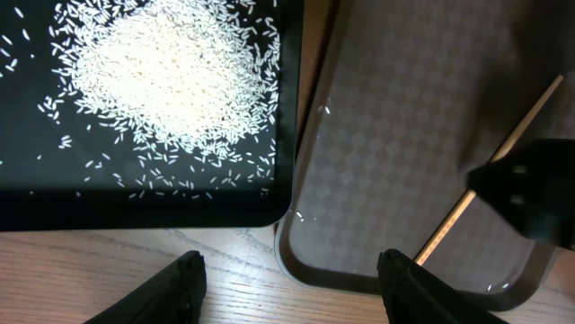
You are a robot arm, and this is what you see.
How far is the brown tray at pixel (380, 165) laterally from where the fingertips are?

About 3.3 inches to the right.

Distance from the jaw tips to the black tray at pixel (47, 210) along the approach axis?

4.4 inches more.

What's the lateral misalignment of the black tray at pixel (47, 210) relative to the jaws?

About 7.3 inches to the left, I think.

depth of the brown tray at pixel (380, 165)

Roughly 10.5 inches.

